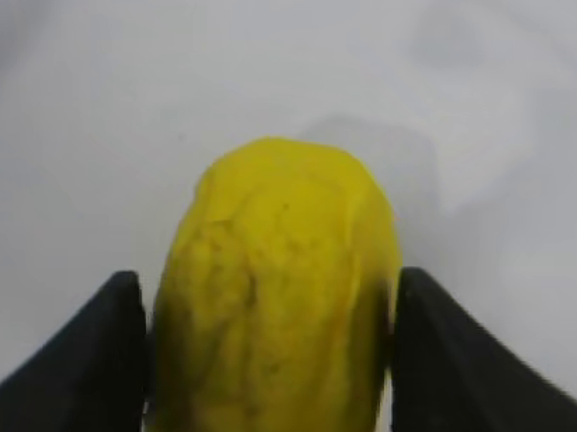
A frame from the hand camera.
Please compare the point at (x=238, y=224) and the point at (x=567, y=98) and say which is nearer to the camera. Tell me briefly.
The point at (x=238, y=224), it seems.
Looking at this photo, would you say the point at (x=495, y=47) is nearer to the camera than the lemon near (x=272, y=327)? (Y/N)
N
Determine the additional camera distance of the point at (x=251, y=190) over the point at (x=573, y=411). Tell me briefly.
3.3 cm more distance.
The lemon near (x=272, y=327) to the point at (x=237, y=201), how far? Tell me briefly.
Approximately 2.1 cm.
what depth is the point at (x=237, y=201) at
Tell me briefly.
Somewhere near 11.2 cm.
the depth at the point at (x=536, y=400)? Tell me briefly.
About 8.2 cm.
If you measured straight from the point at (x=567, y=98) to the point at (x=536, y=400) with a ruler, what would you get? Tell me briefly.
It's about 12.6 cm.
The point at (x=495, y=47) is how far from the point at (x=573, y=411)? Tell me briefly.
Roughly 13.3 cm in a straight line.
